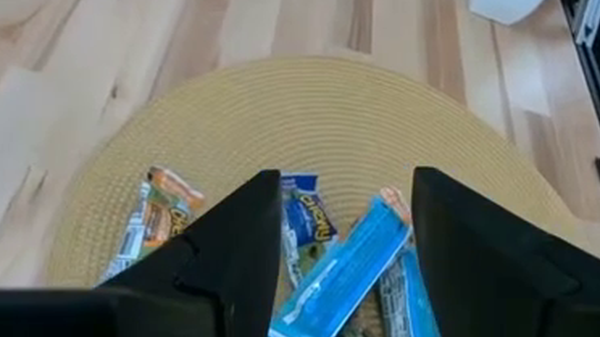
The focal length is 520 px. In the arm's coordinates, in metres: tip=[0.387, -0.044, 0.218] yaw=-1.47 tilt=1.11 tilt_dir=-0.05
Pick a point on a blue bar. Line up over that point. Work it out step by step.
Blue bar: pixel (347, 276)
Going straight down, the gripper lands: below the picture
Gap right in the picture ≈ 0.066 m
Gap up in the picture ≈ 0.066 m
Picture right, in the arm's axes = (cos(yaw), sin(yaw)) = (cos(-1.47), sin(-1.47)) = (0.101, -0.995)
Picture up, in the arm's axes = (-sin(yaw), cos(yaw)) = (0.995, 0.101)
Move = gap right · picture right + gap up · picture up = 0.066 · (0.101, -0.995) + 0.066 · (0.995, 0.101) = (0.072, -0.059) m
New position = tip + move = (0.387, -0.044) + (0.072, -0.059) = (0.459, -0.103) m
Distance to move = √(0.072² + (-0.059)²) = 0.093 m
Lined up to begin with (within 0.02 m)? 0.093 ≥ 0.02, so no
